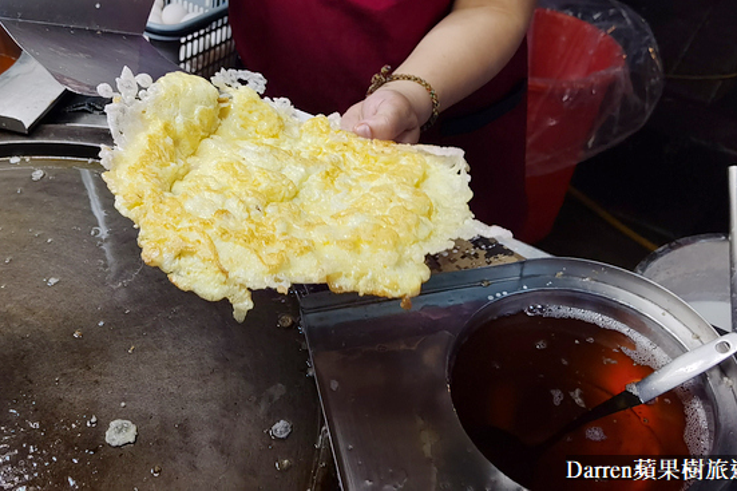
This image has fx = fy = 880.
the depth at the cooked egg omelette seen at (x=276, y=194)? Answer in inches. Roughly is fine. Don't use digits.

twenty-one inches

depth check: the wire basket seen at (x=199, y=20) vs the metal spatula seen at (x=76, y=8), which is farther

the wire basket

Tell me the distance from the camera to point (x=309, y=272). Answer in inches. Roughly is fine. Don't use digits.

nineteen inches

